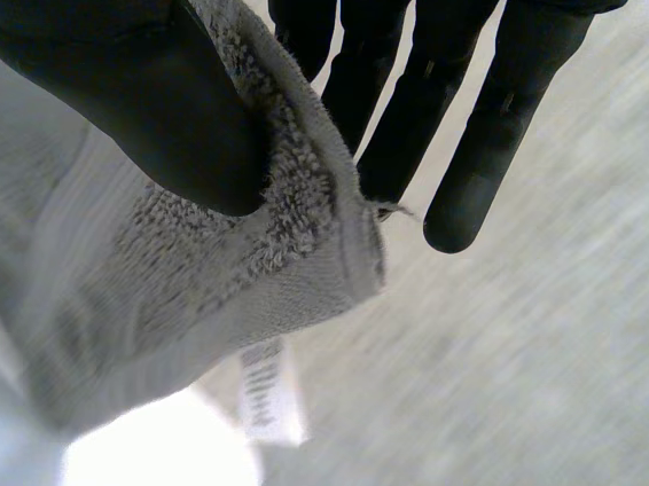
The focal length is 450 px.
Q: how far apart the surface at (x=436, y=307) and the surface at (x=514, y=177)
In centimeters, please.
A: Approx. 18.4cm
Q: Check: the surface at (x=405, y=306) nearer than 30cm to camera? True or false?
A: False
Q: Next, the distance between the surface at (x=362, y=443) and the surface at (x=405, y=306). In centimeters, please.
A: Approx. 18.7cm
Q: Give the depth of the surface at (x=435, y=461) relative to the camera. In centimeters, please.
A: Approx. 59.6cm
